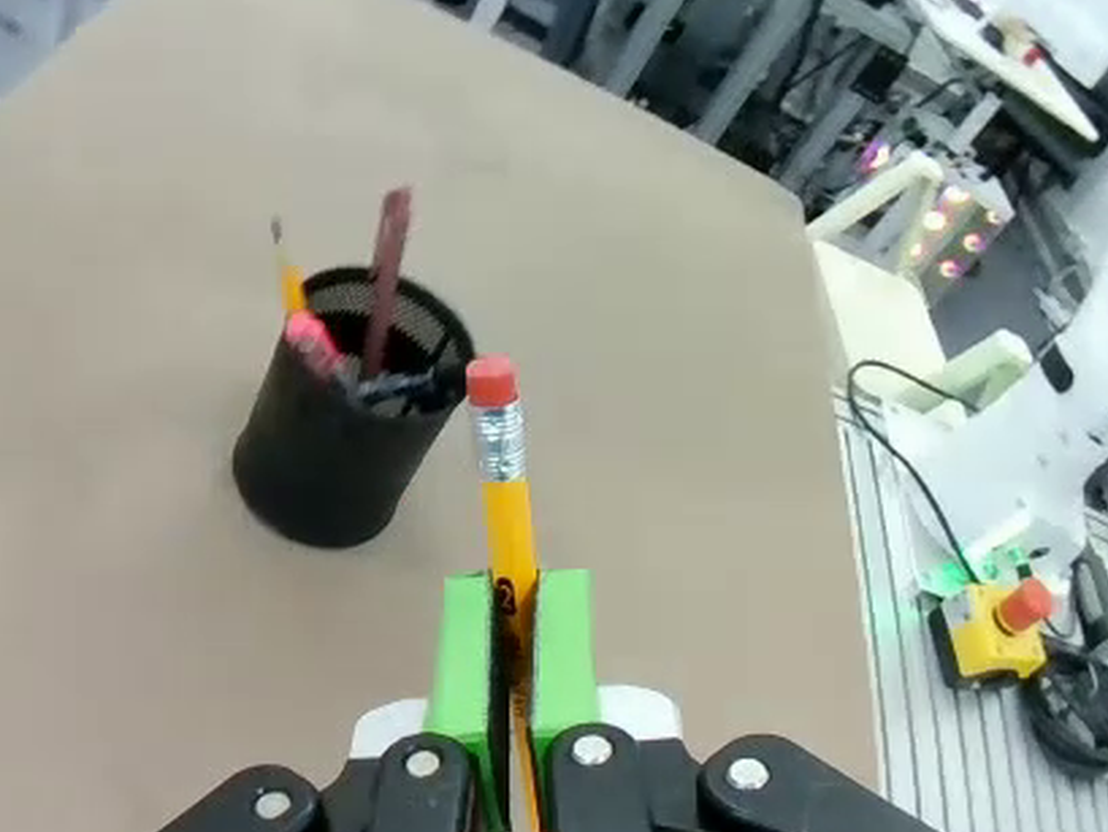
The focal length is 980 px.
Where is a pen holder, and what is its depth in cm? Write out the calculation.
Pixel: (326, 462)
Endpoints: (269, 369), (426, 447)
Size in the image = √((426 − 269)² + (447 − 369)²) = 175 px
Real size ≈ 7.2 cm
Distance from the camera = focal length × real size ÷ size in the image = 980 × 7.2 ÷ 175 = 40.3 cm
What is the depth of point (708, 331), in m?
0.687
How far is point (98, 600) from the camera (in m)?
0.374
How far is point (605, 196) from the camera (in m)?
0.745
